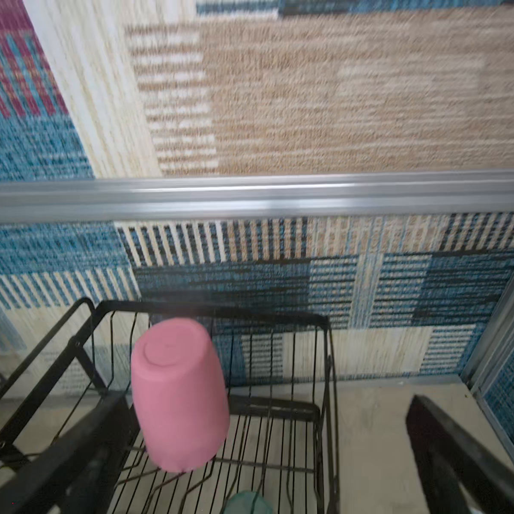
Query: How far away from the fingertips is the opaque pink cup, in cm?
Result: Measured at the fingertips, my distance to the opaque pink cup is 14.6 cm.
